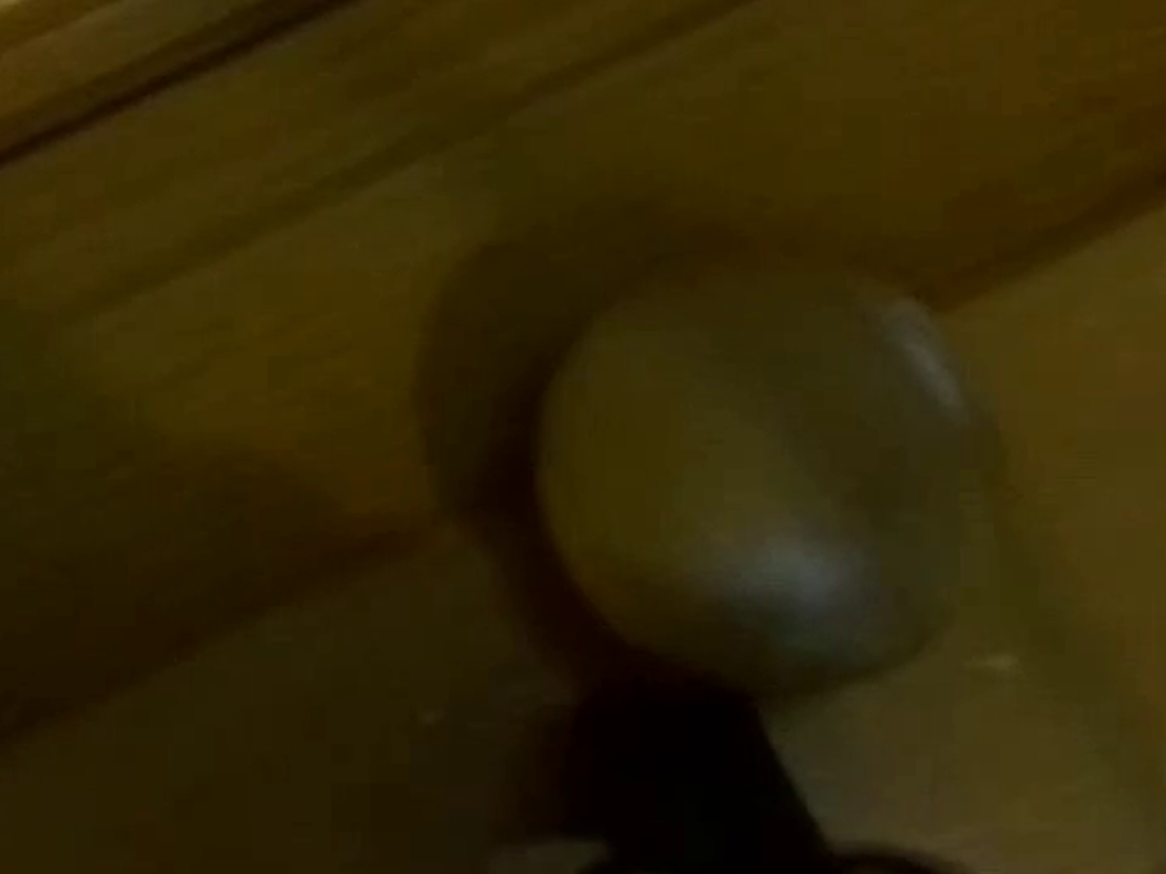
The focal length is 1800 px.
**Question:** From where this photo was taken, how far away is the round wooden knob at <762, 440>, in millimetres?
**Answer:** 159 mm

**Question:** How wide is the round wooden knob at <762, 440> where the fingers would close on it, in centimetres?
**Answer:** 4.0 cm

